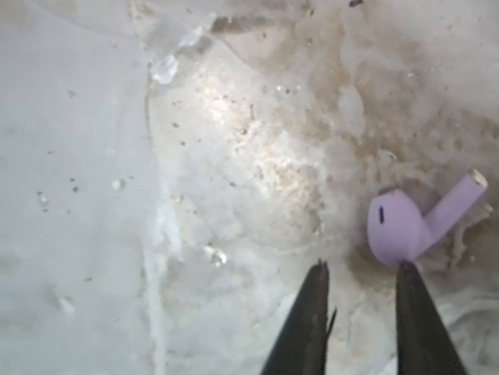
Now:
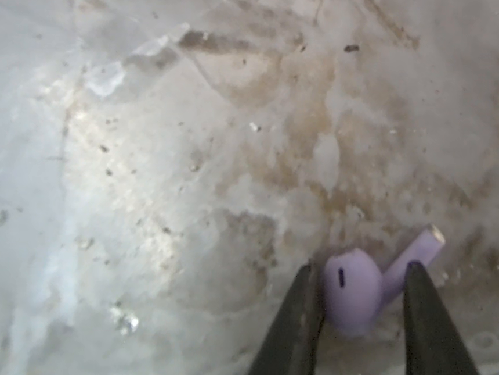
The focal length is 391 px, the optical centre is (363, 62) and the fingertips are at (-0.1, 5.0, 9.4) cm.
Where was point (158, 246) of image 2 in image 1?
[228, 198]
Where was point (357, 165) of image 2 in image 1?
[381, 111]
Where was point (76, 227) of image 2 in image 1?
[169, 187]
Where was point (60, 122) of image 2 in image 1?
[142, 109]
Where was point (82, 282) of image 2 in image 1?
[182, 229]
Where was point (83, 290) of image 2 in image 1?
[183, 234]
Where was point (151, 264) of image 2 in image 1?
[227, 212]
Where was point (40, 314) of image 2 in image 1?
[159, 252]
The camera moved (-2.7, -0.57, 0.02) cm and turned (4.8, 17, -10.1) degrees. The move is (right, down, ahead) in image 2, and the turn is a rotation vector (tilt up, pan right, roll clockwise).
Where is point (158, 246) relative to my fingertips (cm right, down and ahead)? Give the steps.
Match in image 1: (228, 198)
Lens distortion: small
Corrected for the turn = (228, 198) rotated by (-4.8, -17, 10.1) degrees = (39, 222)
Parallax in x = 39 − 158 = -119 px
Pixels from centre = 39 − 363 = -324 px
Depth = (focal length × move right − pixels from centre × move ahead) / parallax = (391 × (-2.7) − (-324) × 0.02) / (-119) = (-1055.7 − (-6.48)) / (-119) = -1049.22 / (-119) = 8.8 cm
Right of the camera ≈ -4.6 cm
Down from the camera ≈ 3.9 cm
From the fingertips = (right, down, depth) − fingertips = (-4.6, 3.9, 8.8) − (-0.1, 5.0, 9.4) = (-4.5, -1.1, -0.6) cm
Would the fingertips close on that exact spot? maybe
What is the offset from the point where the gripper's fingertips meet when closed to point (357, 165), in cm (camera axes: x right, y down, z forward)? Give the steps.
Match in image 1: (381, 111)
Lens distortion: small
Corrected for the turn = (381, 111) rotated by (-4.8, -17, 10.1) degrees = (250, 139)
Parallax in x = 250 − 357 = -107 px
Pixels from centre = 250 − 363 = -113 px
Depth = (focal length × move right − pixels from centre × move ahead) / parallax = (391 × (-2.7) − (-113) × 0.02) / (-107) = (-1055.7 − (-2.26)) / (-107) = -1053.44 / (-107) = 9.8 cm
Right of the camera ≈ -0.1 cm
Down from the camera ≈ 2.4 cm
From the fingertips = (right, down, depth) − fingertips = (-0.1, 2.4, 9.8) − (-0.1, 5.0, 9.4) = (0.0, -2.6, 0.4) cm
Would the fingertips close on that exact spot? no
